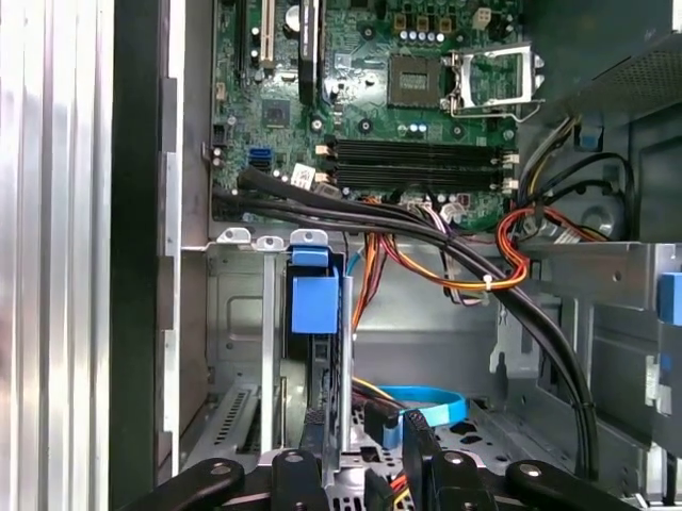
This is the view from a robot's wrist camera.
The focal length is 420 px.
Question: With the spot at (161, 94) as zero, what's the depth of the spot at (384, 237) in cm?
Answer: 10.7 cm

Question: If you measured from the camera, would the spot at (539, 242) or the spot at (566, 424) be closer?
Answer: the spot at (566, 424)

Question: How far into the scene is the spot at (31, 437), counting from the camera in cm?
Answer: 34.0 cm

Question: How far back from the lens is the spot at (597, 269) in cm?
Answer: 24.7 cm

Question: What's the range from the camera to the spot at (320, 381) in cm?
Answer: 20.2 cm

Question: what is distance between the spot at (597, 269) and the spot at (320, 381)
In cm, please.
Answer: 17.6 cm

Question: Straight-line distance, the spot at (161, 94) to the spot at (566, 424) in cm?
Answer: 30.2 cm

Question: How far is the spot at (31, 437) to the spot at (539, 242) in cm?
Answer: 43.4 cm

